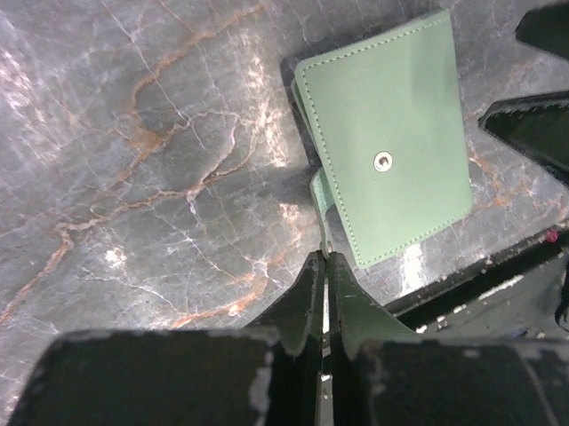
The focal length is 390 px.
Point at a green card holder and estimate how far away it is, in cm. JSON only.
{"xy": [374, 89], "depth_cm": 16.3}
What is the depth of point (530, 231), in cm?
27.6
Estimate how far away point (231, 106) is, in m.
0.154
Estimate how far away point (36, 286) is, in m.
0.150
